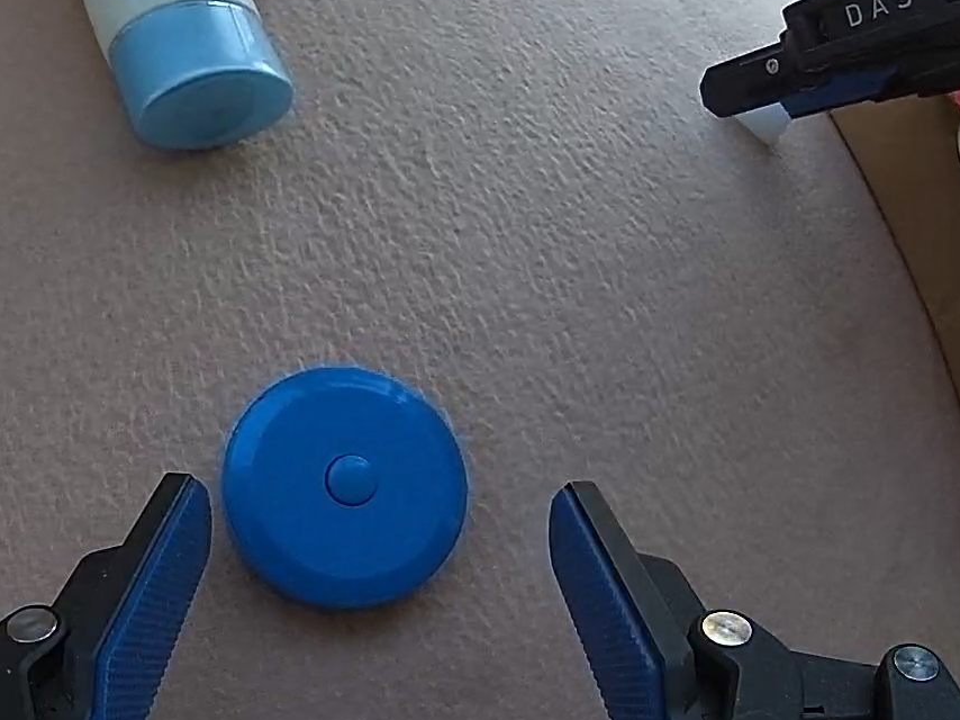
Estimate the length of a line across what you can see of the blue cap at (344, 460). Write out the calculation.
Real size ≈ 4.9 cm
Edges: (344, 367), (344, 608)
Size in the image = 608 − 367 = 241 px
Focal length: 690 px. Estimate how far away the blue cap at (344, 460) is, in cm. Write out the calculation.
Depth = focal length × real size ÷ size in the image = 690 × 4.9 ÷ 241 = 14.0 cm
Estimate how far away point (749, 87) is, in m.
0.204
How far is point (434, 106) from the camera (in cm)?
20.6
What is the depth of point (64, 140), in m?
0.170
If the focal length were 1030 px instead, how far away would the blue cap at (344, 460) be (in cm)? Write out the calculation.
Depth = focal length × real size ÷ size in the image = 1030 × 4.9 ÷ 241 = 20.9 cm
